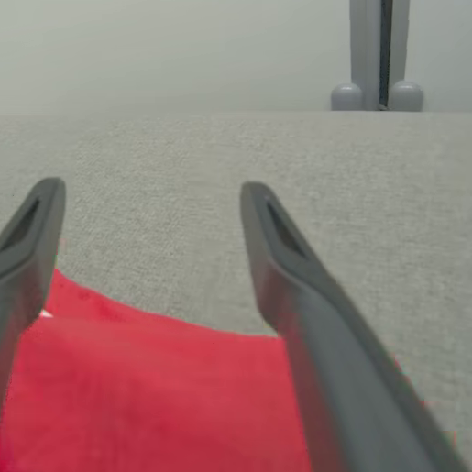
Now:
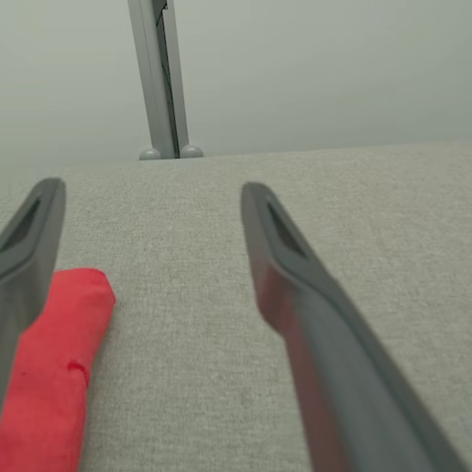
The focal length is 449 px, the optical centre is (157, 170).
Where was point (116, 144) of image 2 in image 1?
[302, 75]
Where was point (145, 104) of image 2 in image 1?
[349, 24]
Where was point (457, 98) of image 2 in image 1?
out of view
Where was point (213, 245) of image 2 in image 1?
out of view
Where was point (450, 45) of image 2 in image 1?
out of view
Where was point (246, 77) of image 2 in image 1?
out of view
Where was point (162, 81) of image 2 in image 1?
out of view
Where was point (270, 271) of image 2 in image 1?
on the gripper
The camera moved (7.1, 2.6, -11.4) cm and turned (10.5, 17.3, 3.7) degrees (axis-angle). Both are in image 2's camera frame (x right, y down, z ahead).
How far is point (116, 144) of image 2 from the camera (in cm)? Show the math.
In image 1: (302, 75)
Lens distortion: small
Without the rotation = (302, 75) rotated by (-10.5, -17.3, -3.7) degrees = (157, 157)
Parallax in x = 157 - 116 = 41 px
Pixels from centre = 157 - 157 = 0 px
Depth = (focal length * move right - pixels from centre * move ahead) / parallax = (449 * 7.1 - 0 * (-11.4)) / 41 = (3187.9 - 0) / 41 = 3187.9 / 41 = 77.8 cm
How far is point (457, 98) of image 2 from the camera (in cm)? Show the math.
In image 1: out of view, so can't triangulate
Depth ≈ 65.3 cm
